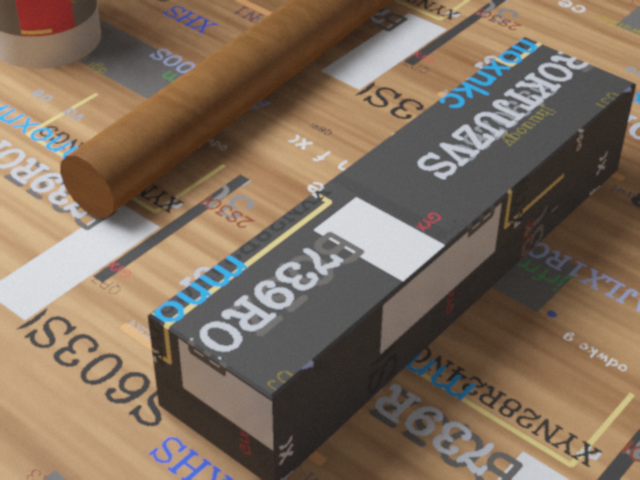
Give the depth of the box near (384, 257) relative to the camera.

342 mm

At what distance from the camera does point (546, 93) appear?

403 mm

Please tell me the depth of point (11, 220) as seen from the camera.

412 mm

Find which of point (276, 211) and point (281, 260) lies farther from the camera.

point (276, 211)

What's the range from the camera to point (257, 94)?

447 mm

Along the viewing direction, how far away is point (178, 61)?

485 mm

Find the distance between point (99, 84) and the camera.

473 mm

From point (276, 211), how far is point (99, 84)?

105 mm

